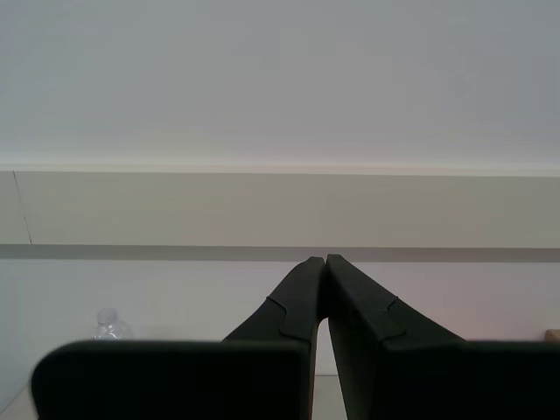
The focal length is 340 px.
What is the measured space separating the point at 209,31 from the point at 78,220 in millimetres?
319

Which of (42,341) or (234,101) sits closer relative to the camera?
(234,101)

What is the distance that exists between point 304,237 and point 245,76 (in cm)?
23.7

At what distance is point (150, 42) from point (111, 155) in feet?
0.524

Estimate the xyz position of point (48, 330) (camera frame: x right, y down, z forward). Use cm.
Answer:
(-41.3, 20.3, 58.8)

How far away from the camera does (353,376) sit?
73 mm

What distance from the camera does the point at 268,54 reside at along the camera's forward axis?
0.434m

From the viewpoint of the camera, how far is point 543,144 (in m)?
0.485

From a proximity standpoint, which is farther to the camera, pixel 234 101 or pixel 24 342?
pixel 24 342

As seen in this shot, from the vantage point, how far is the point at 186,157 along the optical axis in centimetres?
47.7

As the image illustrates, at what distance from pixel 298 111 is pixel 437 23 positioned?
0.203 metres

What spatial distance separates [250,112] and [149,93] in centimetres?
13.4

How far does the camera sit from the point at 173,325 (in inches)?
23.59

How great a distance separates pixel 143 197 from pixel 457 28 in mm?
470

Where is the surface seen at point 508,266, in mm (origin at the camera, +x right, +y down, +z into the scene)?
(366, 88, 562)

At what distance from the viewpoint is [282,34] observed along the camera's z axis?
42.6 centimetres

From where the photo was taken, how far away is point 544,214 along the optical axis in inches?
20.04

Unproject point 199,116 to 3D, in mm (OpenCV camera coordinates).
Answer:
(-117, -129, 459)

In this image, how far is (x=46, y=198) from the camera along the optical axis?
47.7 centimetres

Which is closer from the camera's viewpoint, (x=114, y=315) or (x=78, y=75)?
(x=78, y=75)

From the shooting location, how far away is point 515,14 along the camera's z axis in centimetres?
42.6
